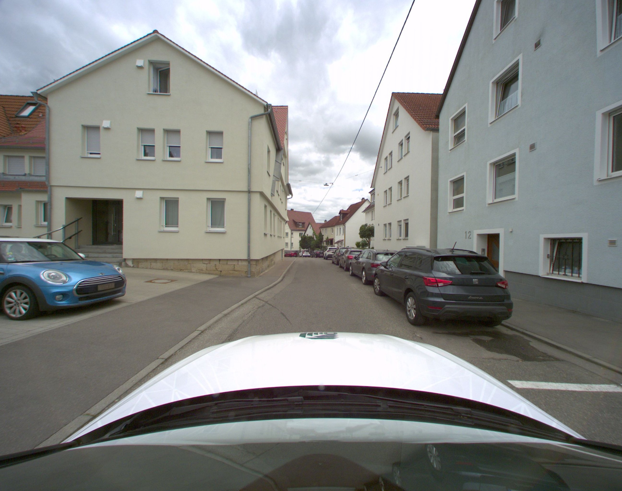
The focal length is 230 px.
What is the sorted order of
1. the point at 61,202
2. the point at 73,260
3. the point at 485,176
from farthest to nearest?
1. the point at 61,202
2. the point at 485,176
3. the point at 73,260

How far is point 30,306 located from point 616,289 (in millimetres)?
11112

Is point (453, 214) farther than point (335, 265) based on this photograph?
No

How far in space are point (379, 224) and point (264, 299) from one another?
16314 mm

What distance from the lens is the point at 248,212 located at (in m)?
10.3

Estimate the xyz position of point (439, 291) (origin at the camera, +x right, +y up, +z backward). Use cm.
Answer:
(222, -84, -417)

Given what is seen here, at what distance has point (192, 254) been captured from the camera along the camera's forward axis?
10168 millimetres

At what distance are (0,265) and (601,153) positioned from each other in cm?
1222

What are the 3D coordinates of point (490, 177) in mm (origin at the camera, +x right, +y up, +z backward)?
(6104, 2290, -8093)

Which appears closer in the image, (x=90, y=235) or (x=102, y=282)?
(x=102, y=282)

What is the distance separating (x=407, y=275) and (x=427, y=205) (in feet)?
29.3

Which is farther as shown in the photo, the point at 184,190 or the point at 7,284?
the point at 184,190

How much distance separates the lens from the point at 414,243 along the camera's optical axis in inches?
551

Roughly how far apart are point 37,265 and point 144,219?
245 inches

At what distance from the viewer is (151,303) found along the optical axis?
18.0 ft

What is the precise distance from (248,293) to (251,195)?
191 inches

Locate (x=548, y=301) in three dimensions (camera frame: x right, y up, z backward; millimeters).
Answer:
(6072, -1480, -6059)

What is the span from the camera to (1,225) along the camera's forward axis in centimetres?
1218

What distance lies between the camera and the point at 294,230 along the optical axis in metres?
64.5

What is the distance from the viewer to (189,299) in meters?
6.10

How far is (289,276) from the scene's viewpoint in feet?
39.4

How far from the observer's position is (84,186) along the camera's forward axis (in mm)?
9880

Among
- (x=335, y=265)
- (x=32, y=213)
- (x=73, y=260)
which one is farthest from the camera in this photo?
(x=335, y=265)
